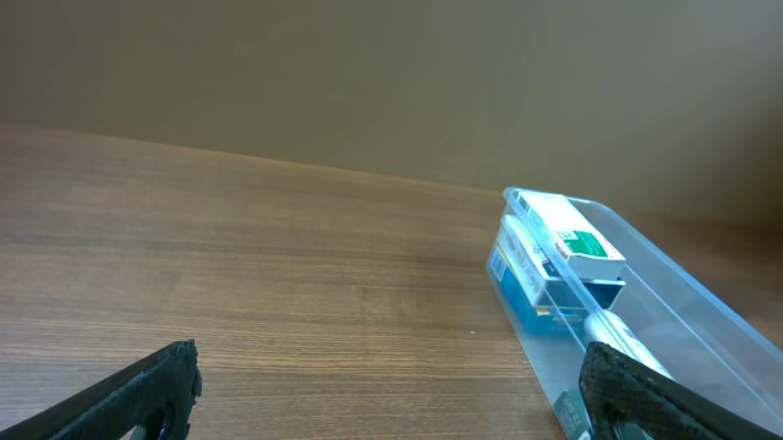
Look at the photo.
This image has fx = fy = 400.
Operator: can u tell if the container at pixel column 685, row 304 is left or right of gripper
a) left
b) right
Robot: b) right
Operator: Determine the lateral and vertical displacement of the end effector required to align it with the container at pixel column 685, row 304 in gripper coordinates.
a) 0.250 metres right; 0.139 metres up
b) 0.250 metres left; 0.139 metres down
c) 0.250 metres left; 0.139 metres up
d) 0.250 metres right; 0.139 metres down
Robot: d) 0.250 metres right; 0.139 metres down
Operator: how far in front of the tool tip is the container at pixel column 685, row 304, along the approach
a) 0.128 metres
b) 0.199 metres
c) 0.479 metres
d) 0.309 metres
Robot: b) 0.199 metres
